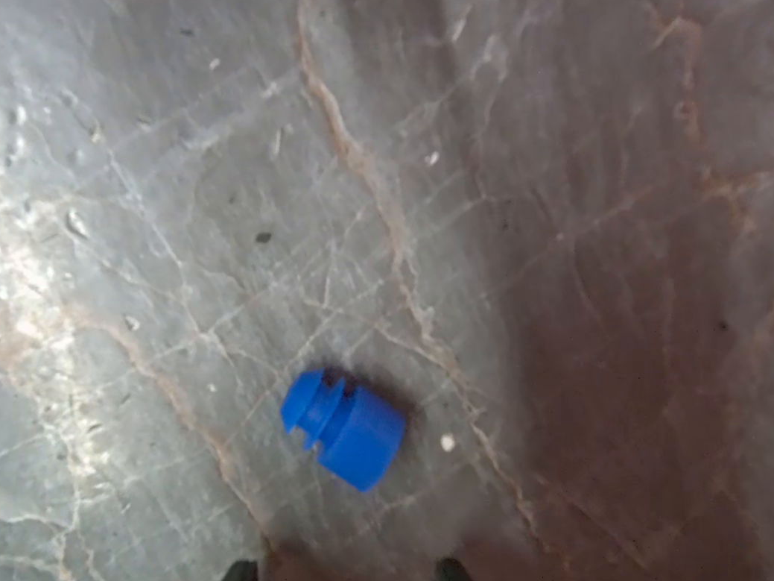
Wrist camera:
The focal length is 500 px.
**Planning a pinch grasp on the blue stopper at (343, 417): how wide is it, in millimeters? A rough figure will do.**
Approx. 14 millimetres

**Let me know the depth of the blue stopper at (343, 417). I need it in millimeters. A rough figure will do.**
Approx. 88 millimetres

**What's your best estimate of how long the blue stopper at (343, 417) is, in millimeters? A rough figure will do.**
Approx. 22 millimetres

